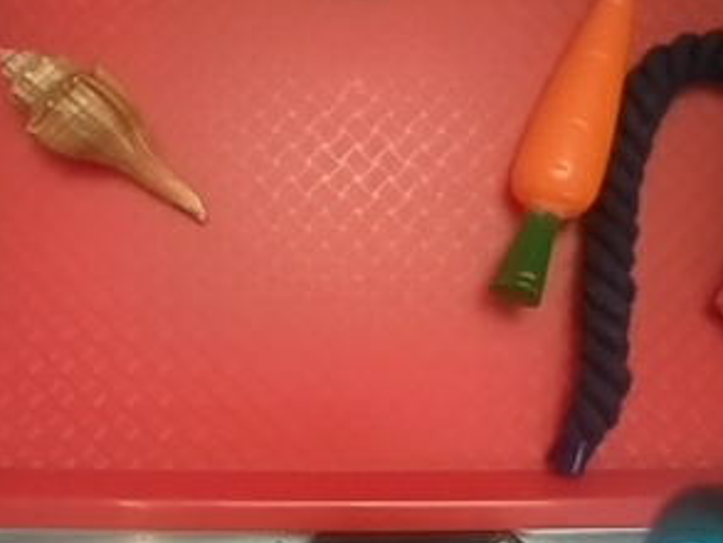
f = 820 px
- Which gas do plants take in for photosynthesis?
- Carbon dioxide
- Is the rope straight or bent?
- The rope is bent, curving over near the top right.
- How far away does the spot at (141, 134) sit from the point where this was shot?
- Looking through the camera, the spot at (141, 134) is about 0.280m away.
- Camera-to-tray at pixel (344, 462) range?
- Along the camera's viewing axis, the tray at pixel (344, 462) is 0.281m out.
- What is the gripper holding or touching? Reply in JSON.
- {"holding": null, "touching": null}
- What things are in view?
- A seashell, a toy carrot, a dark twisted rope and a red tray are in view, with a red thing cut off at the right edge and a blurry teal thing at the bottom right.
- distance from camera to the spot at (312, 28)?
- The depth of the spot at (312, 28) is 0.300m.
